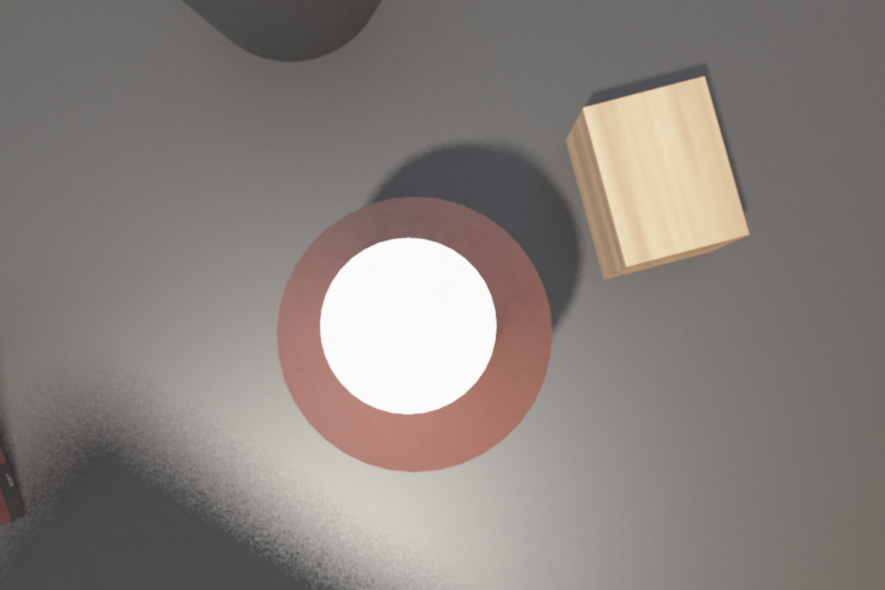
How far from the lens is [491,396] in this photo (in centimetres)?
21.9

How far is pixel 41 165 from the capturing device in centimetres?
33.1

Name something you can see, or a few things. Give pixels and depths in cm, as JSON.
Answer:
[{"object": "block", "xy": [654, 178], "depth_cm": 28.9}]

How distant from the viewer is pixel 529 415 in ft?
1.069

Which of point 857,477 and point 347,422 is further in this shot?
point 857,477

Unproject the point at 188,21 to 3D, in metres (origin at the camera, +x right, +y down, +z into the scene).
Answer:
(-0.075, -0.080, 0.334)

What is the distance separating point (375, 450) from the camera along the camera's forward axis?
0.227 metres

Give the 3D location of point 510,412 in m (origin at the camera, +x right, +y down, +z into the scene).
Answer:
(0.014, 0.024, 0.228)

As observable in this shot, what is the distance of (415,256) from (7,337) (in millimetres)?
180

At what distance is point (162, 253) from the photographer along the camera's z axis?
329 mm

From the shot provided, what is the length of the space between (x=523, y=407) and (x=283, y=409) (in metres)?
0.114

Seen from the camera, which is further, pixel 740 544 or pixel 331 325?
pixel 740 544

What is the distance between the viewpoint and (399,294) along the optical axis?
0.195m

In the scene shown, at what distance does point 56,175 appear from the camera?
33.1cm

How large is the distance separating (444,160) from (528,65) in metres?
0.037

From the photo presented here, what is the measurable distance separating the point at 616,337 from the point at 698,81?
7.8 cm

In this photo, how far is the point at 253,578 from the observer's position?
0.323 metres

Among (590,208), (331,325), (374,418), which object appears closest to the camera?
(331,325)
